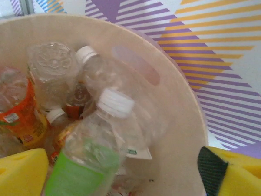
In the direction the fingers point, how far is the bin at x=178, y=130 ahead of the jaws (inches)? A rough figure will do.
4 inches

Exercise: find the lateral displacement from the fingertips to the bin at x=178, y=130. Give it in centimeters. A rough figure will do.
right: 7 centimeters

